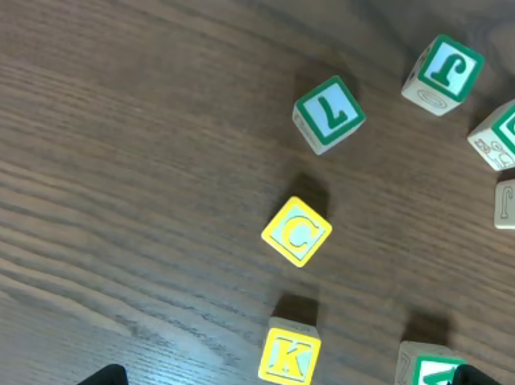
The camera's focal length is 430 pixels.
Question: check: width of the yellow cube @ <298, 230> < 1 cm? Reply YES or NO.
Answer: NO

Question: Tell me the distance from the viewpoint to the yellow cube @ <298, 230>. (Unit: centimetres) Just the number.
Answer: 24.1

